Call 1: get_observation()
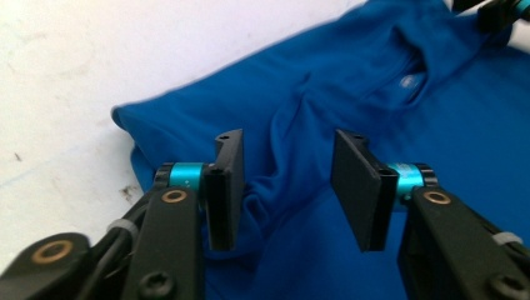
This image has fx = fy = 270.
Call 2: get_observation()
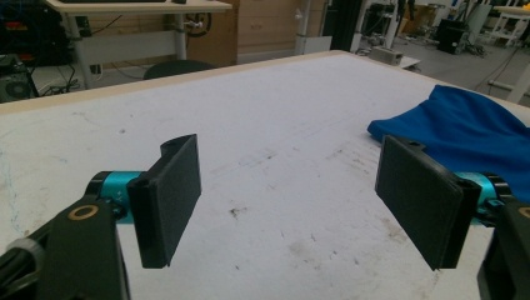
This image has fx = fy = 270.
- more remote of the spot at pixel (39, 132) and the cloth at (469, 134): the cloth at (469, 134)
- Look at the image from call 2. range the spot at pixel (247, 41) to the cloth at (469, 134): 2.51 m
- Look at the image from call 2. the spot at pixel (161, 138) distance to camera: 0.26 m
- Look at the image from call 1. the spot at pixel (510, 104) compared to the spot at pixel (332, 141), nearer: the spot at pixel (332, 141)
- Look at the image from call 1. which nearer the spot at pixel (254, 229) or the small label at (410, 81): the spot at pixel (254, 229)
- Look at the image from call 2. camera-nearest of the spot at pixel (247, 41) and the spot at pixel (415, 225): the spot at pixel (415, 225)
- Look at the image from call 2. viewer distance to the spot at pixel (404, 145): 0.09 m
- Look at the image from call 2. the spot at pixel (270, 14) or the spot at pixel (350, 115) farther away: the spot at pixel (270, 14)
